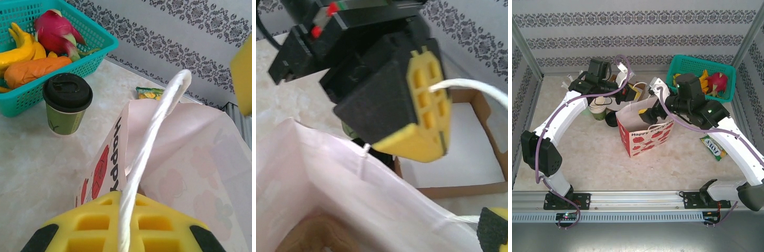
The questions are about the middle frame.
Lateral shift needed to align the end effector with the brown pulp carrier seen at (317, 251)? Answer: left: 5.7 centimeters
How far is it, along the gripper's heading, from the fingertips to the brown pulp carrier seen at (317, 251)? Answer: 18.6 centimeters
